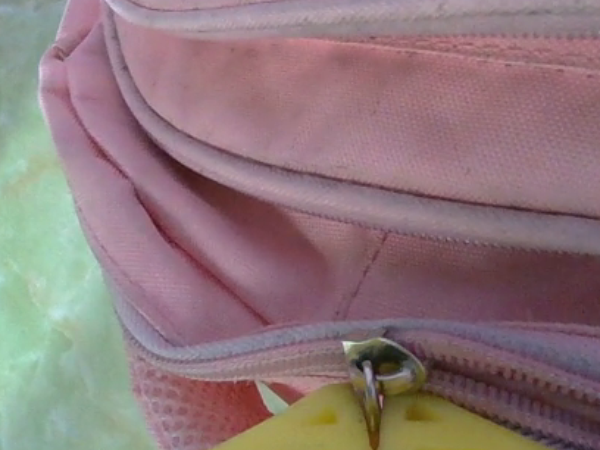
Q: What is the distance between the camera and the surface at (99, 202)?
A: Approx. 14.6 cm
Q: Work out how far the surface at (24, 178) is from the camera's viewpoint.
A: Approx. 27.9 cm
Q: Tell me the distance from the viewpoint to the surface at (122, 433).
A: Approx. 21.8 cm
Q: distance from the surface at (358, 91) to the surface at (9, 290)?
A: Approx. 21.6 cm
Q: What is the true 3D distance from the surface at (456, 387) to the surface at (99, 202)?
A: Approx. 9.8 cm
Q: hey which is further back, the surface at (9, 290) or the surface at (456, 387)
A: The surface at (9, 290)
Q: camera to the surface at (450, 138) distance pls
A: Approx. 10.2 cm
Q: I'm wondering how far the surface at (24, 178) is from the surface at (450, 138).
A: Approx. 23.5 cm
